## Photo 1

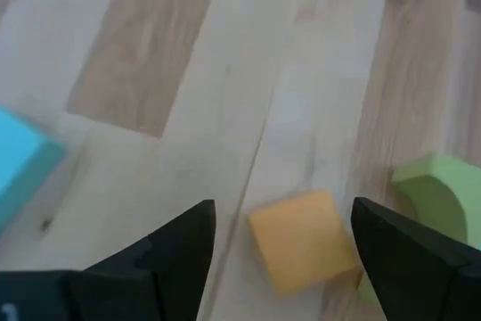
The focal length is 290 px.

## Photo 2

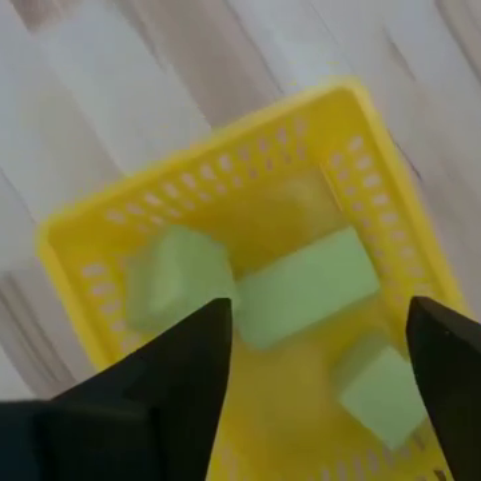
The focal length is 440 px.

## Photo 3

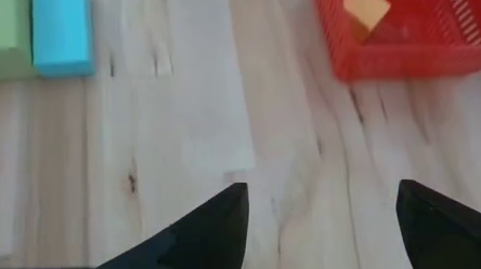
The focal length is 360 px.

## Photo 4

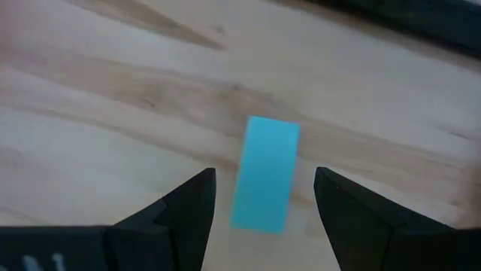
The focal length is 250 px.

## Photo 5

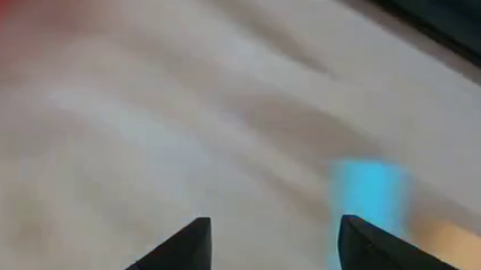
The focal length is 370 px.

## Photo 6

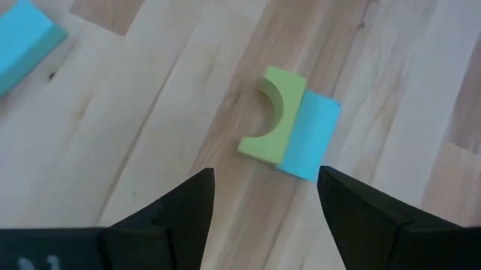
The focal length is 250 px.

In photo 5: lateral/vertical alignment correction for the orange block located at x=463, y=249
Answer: Right: 11.0 centimeters, then down: 5.4 centimeters
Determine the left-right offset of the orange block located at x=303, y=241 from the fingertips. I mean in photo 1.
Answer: Right: 0.8 centimeters
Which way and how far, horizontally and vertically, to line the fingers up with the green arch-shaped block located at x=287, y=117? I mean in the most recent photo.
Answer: Right: 1.8 centimeters, then up: 1.1 centimeters
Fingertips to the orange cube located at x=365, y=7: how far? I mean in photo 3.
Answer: 18.6 centimeters
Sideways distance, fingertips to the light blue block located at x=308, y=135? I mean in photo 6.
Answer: Right: 3.5 centimeters
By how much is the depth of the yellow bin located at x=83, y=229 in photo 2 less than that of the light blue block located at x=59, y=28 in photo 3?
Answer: 6.4 centimeters
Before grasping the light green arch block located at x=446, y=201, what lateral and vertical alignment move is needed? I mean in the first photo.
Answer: Right: 6.3 centimeters, then up: 0.3 centimeters
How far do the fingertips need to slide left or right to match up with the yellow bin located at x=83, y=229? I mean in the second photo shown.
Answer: Left: 7.6 centimeters
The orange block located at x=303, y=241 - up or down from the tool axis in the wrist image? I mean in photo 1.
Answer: Down
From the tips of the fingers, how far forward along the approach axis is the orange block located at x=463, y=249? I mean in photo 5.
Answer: 7.5 centimeters
